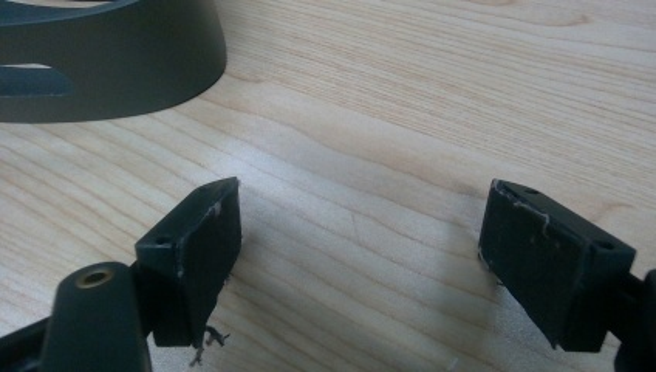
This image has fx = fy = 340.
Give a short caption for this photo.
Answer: Open gripper above a wood-grain surface
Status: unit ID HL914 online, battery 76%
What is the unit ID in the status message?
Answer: HL914
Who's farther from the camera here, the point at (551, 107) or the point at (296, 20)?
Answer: point at (296, 20)
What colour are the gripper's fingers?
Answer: Black
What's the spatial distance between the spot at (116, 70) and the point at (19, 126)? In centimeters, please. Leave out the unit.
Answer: 6.5
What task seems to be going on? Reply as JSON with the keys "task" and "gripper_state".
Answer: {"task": "unclear, possibly approaching or leaving an object on the table", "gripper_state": "open"}
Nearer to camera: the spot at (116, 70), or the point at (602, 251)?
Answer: point at (602, 251)
